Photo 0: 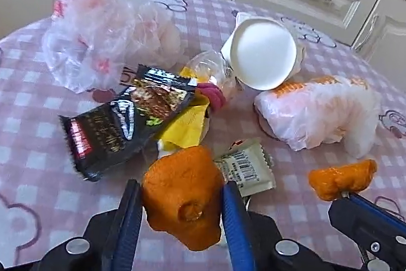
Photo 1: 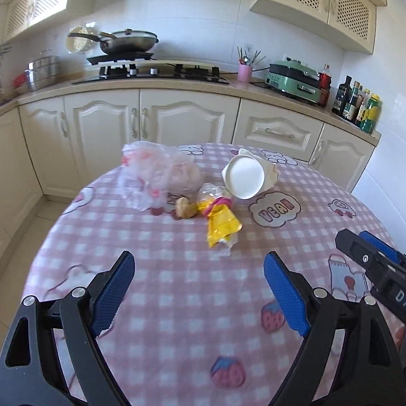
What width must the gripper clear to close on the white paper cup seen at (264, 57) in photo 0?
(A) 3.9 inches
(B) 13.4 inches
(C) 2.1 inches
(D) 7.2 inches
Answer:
(C)
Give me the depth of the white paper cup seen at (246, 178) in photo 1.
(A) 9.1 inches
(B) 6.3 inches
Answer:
(A)
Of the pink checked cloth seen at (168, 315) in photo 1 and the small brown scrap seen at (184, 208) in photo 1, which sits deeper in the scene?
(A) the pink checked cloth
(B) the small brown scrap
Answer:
(B)
